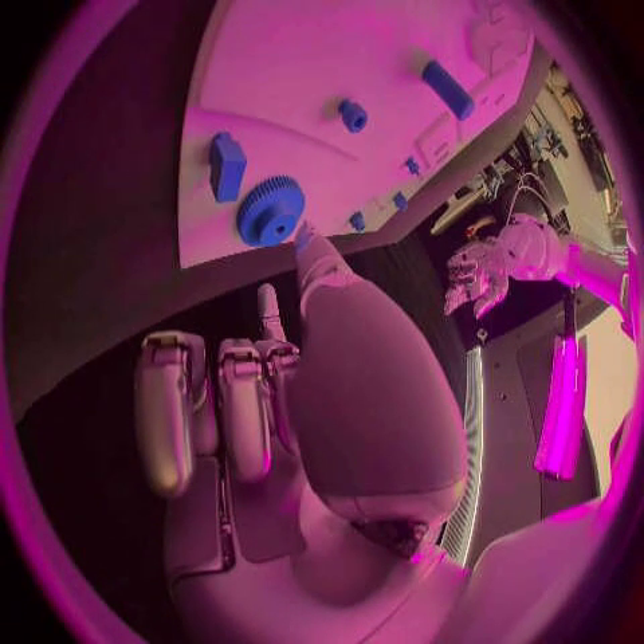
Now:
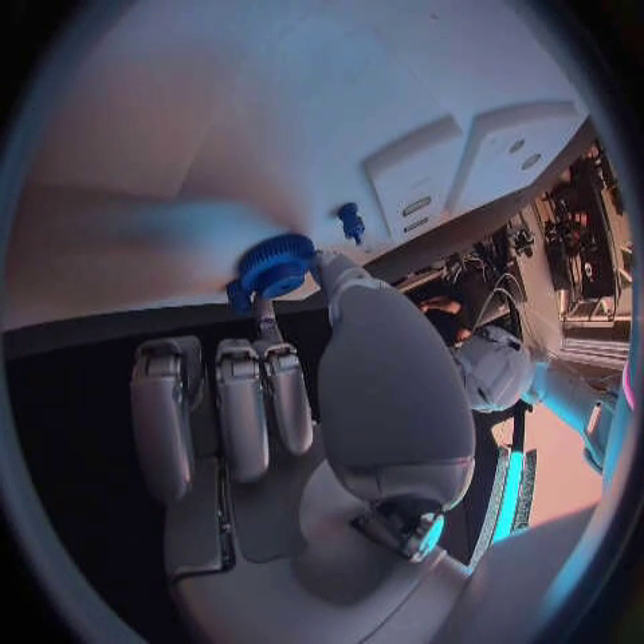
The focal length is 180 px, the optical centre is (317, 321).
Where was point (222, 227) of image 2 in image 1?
[366, 178]
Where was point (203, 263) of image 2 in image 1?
[350, 200]
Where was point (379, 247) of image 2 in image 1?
[424, 177]
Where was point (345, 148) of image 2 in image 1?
[410, 138]
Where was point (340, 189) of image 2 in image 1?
[407, 153]
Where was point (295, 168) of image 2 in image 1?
[395, 150]
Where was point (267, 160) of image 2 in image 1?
[389, 150]
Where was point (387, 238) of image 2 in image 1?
[428, 170]
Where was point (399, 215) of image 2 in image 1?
[433, 156]
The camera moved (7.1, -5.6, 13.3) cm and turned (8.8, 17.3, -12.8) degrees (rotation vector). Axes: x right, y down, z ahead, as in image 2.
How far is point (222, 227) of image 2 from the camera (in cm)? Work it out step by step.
Same point in image 1: (366, 178)
Lens distortion: too large to triangulate
Depth: about 7.9 cm
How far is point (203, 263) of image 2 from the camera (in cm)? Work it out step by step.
Same point in image 1: (350, 200)
Lens distortion: too large to triangulate
Depth: about 9.9 cm
